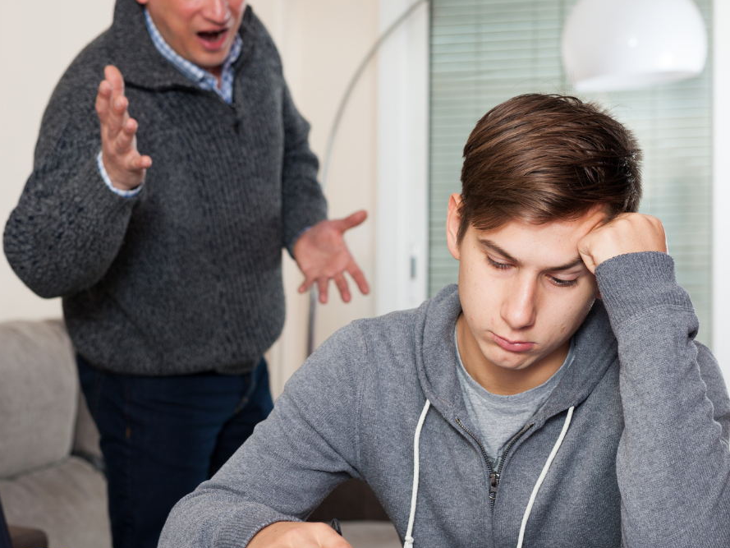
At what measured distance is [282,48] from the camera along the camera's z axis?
10.1 ft

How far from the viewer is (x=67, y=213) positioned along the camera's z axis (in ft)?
3.97

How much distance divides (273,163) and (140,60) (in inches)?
11.0

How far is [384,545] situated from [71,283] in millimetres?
1051

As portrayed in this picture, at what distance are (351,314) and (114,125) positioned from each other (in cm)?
216

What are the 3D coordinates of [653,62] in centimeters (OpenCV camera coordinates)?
(75, -55, 244)

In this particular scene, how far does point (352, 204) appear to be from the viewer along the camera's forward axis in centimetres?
327

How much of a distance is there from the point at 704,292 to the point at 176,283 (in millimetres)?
2258

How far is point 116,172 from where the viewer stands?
121 centimetres

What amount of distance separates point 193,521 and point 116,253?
21.2 inches

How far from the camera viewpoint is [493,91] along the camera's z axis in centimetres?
331

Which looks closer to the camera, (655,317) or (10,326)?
(655,317)

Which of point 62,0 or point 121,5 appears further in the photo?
point 62,0

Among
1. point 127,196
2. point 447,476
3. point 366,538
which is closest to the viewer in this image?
point 447,476

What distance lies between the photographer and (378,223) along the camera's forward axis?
3254 mm

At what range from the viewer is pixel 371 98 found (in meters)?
3.27

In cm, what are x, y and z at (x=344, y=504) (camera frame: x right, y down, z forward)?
(-5, 56, 228)

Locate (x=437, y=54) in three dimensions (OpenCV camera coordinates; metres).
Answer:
(0.26, -0.79, 3.34)

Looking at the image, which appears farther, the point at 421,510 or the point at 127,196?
the point at 127,196

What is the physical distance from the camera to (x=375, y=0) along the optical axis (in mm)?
3259

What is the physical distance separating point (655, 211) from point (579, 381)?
7.77 feet

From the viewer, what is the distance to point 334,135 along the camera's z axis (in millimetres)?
3124

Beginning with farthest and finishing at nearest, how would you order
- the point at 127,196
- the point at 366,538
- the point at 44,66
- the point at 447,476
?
the point at 44,66 → the point at 366,538 → the point at 127,196 → the point at 447,476
